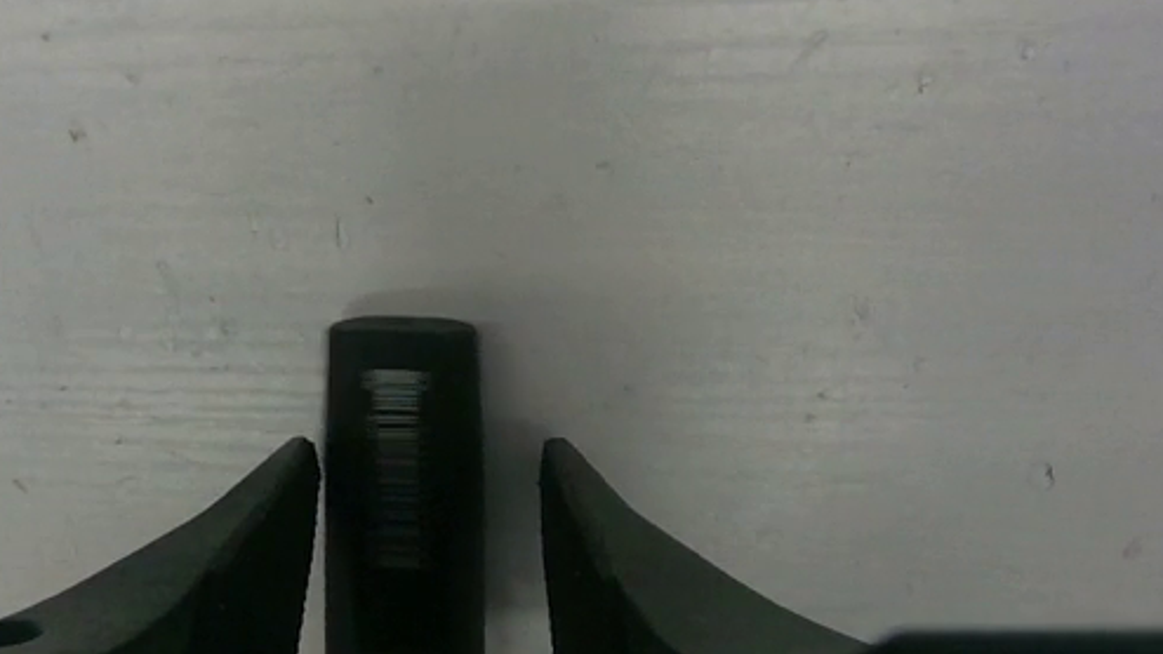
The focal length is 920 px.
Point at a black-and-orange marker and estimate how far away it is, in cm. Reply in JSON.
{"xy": [403, 462], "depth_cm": 13.9}
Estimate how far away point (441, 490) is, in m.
0.140
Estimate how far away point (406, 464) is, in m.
0.139
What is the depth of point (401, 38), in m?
0.136
